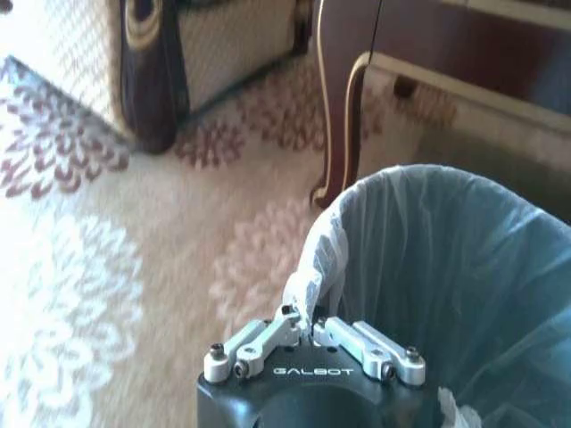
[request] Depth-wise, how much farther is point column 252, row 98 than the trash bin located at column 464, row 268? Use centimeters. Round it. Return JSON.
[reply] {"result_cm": 85}
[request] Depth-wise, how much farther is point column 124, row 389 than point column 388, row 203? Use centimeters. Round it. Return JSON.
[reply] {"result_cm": 21}
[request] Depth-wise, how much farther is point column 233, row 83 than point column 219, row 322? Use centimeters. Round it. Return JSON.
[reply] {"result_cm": 49}
